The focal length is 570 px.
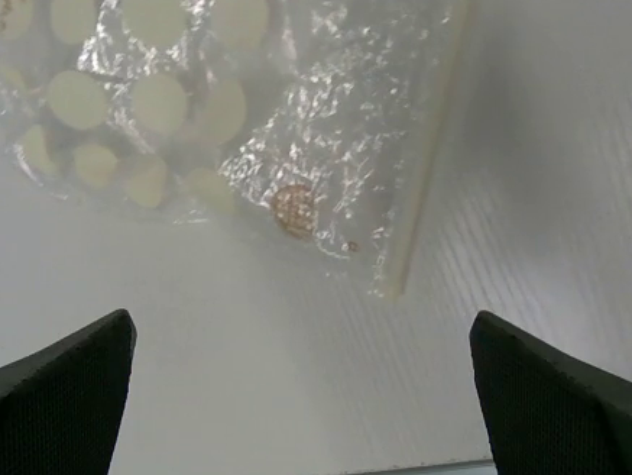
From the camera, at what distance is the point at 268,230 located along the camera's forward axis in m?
0.32

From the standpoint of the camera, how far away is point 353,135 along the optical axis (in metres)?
0.29

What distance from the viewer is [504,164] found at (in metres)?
0.27

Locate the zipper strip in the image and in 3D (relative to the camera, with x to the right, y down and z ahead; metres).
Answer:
[433,136], at (0.056, -0.048, 0.277)

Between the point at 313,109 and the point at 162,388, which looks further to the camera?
the point at 162,388

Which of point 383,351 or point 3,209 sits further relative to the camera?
point 3,209

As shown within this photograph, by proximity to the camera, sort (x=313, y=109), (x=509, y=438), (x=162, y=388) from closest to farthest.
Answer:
(x=509, y=438), (x=313, y=109), (x=162, y=388)

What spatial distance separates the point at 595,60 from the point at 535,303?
0.357 feet

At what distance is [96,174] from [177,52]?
0.10 m

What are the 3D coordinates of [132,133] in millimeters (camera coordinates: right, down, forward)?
(-109, -62, 342)

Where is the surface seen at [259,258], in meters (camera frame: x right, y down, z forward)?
(-0.032, 0.011, 0.323)

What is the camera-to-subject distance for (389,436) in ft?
1.01

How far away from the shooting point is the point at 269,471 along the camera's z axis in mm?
343

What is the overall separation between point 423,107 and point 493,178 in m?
0.05

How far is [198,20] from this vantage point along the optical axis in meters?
0.31

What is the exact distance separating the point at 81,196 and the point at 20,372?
28.6 cm

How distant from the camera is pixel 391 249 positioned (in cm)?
29.3

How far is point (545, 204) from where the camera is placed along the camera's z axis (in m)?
0.26
